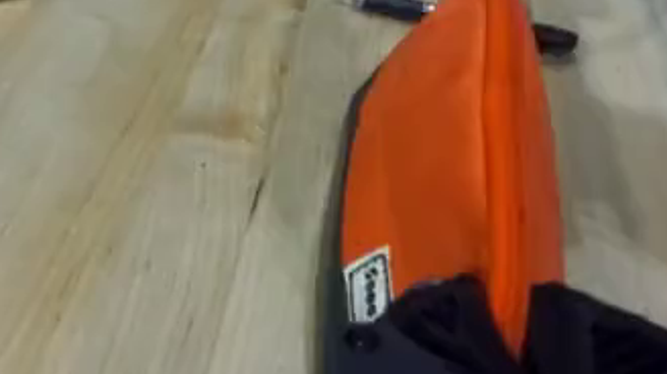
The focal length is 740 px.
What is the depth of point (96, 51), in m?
0.369
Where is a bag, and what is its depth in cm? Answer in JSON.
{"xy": [456, 151], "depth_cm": 22.2}
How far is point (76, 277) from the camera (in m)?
0.280
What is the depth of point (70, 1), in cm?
39.2
